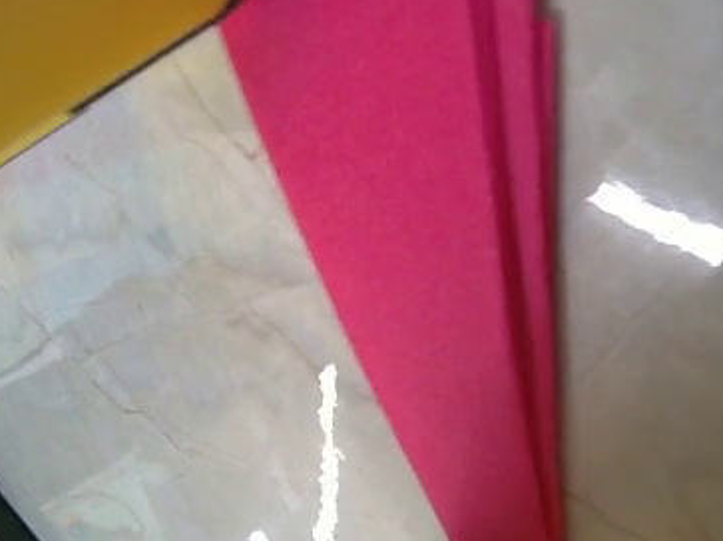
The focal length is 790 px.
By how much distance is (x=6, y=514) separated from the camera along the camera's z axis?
33.4 centimetres

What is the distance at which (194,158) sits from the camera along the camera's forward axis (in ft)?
0.325

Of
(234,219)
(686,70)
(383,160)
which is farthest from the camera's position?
(234,219)

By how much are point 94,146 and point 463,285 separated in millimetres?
71

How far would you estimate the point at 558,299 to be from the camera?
0.208 ft

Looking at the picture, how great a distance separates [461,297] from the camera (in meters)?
0.071

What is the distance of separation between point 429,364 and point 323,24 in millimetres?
33

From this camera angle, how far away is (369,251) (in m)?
0.078

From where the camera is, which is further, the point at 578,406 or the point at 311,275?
the point at 311,275

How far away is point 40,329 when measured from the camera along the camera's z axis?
0.594ft

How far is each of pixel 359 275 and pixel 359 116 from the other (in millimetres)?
17

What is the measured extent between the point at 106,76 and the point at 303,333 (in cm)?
4.5

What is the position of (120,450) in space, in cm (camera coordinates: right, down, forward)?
(-5.3, 4.0, 17.5)

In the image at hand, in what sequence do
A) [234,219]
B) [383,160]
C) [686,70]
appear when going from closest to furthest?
[686,70]
[383,160]
[234,219]

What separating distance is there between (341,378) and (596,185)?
0.151 ft

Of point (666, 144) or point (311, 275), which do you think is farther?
point (311, 275)

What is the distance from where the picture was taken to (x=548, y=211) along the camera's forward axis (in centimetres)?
6.0

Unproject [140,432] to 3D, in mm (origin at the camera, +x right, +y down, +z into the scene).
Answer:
(-44, 33, 160)

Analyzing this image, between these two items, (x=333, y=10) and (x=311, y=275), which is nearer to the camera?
(x=333, y=10)

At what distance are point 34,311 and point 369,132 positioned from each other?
0.131m

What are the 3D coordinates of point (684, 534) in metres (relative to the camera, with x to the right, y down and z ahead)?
(0.027, 0.022, 0.062)

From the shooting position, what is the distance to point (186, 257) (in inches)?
4.40

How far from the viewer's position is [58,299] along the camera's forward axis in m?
0.162
